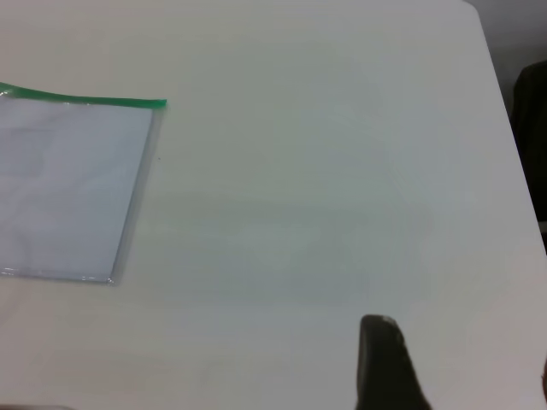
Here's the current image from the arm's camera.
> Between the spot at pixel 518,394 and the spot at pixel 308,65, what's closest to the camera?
The spot at pixel 518,394.
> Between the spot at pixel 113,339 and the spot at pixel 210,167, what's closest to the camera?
The spot at pixel 113,339.
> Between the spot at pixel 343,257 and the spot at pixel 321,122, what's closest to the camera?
The spot at pixel 343,257.
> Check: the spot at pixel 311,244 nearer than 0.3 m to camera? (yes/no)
No.
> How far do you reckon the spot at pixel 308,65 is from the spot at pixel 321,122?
Roughly 0.088 m.
